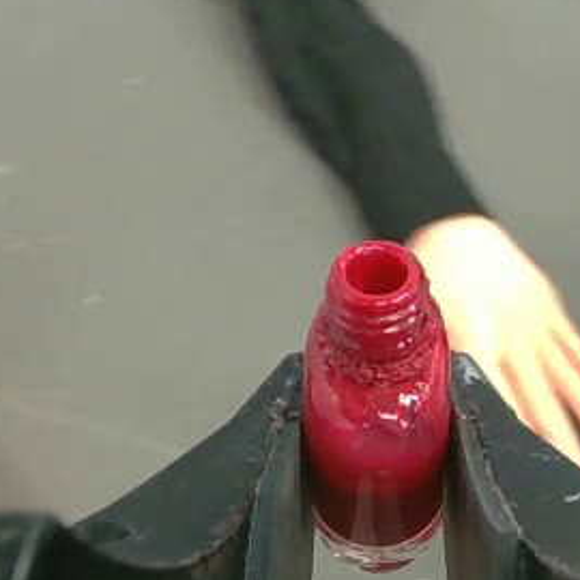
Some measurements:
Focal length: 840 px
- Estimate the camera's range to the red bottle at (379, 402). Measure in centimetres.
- ~10.5 cm
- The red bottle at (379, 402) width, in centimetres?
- ~1.9 cm
